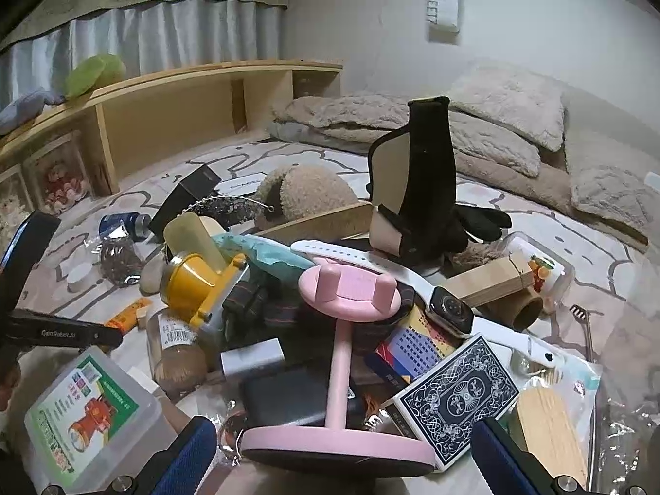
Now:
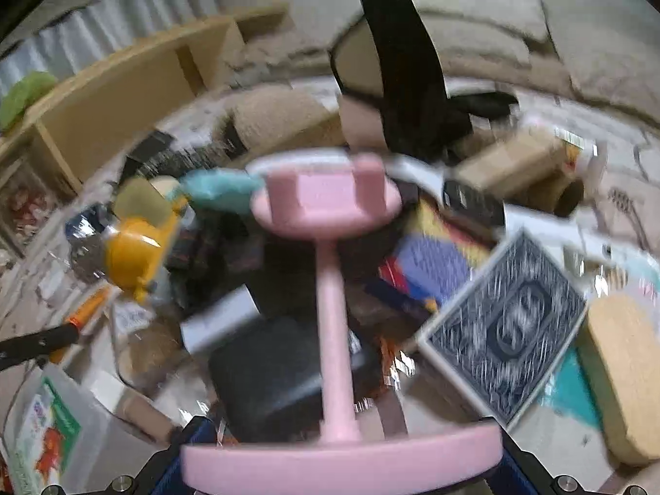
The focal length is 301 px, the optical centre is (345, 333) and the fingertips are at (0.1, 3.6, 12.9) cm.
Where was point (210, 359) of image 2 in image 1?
[241, 383]
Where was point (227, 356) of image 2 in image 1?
[254, 384]
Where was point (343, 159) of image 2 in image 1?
[365, 260]
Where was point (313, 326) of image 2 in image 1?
[324, 376]
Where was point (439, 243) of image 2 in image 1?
[421, 336]
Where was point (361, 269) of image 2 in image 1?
[364, 345]
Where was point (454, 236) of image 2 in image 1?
[432, 332]
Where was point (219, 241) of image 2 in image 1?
[265, 298]
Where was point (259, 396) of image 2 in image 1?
[277, 416]
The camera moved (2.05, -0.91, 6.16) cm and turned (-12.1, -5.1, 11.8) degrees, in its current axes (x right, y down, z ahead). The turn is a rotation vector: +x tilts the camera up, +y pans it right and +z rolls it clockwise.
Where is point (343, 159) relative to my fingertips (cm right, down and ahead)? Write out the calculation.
Same point in image 1: (365, 260)
Lens distortion: significant, but it mostly cancels in the depth
Without the rotation = (365, 260) rotated by (12.1, 5.1, -11.8) degrees = (371, 182)
Disparity in x = 371 - 343 = 28 px
Pixels from centre = 371 - 345 = 26 px
Depth = (focal length * move right - pixels from centre * move ahead) / disparity = (301 * 2.05 - 26 * 6.16) / 28 = (617.05 - 160.16) / 28 = 456.89 / 28 = 16.3 cm
Right of the camera: about -0.1 cm
Down from the camera: about -10.7 cm
Offset = (right, down, depth) - fingertips = (-0.1, -10.7, 16.3) - (0.1, 3.6, 12.9) = (-0.2, -14.3, 3.4) cm
Between the fingers? no
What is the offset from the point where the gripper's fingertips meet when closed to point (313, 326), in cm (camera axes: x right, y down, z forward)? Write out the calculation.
Same point in image 1: (324, 376)
Lens distortion: small
Without the rotation = (324, 376) rotated by (12.1, 5.1, -11.8) degrees = (353, 313)
Disparity in x = 353 - 313 = 40 px
Pixels from centre = 353 - 345 = 8 px
Depth = (focal length * move right - pixels from centre * move ahead) / disparity = (301 * 2.05 - 8 * 6.16) / 40 = (617.05 - 49.28) / 40 = 567.77 / 40 = 14.2 cm
Right of the camera = (x - centre x) * depth / focal length = (313 - 345) * 14.2 / 301 = -1.5 cm
Down from the camera = (y - centre y) * depth / focal length = (326 - 333) * 14.2 / 301 = -0.3 cm
Offset = (right, down, depth) - fingertips = (-1.5, -0.3, 14.2) - (0.1, 3.6, 12.9) = (-1.6, -3.9, 1.3) cm
Between the fingers? no
